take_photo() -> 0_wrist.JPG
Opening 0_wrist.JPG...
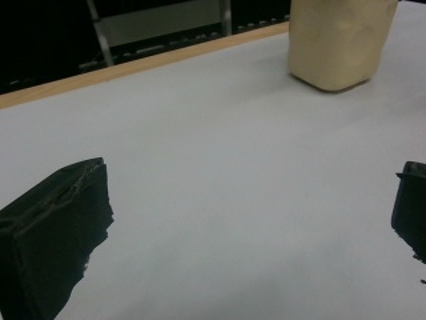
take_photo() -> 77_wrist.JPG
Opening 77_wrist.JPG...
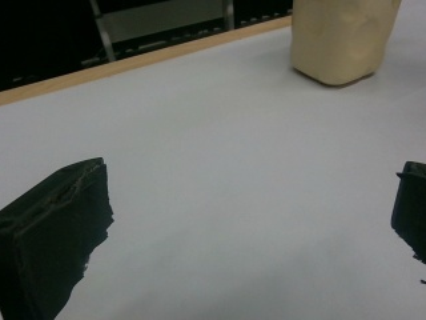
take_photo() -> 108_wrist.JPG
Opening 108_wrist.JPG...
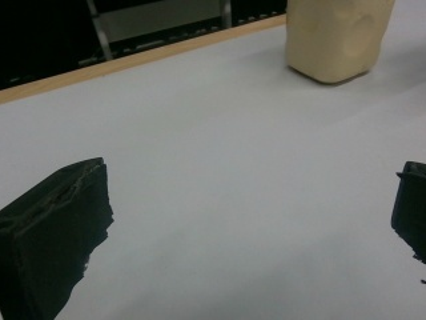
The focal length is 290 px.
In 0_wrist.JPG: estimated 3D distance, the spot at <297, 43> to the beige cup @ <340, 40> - 5.1 centimetres.
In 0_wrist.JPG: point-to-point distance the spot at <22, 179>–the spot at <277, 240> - 21.2 centimetres.
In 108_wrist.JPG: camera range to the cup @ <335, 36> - 26.7 centimetres.
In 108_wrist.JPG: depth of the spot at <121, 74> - 37.5 centimetres.
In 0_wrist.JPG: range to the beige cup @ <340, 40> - 26.9 centimetres.
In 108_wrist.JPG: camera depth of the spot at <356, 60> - 29.1 centimetres.
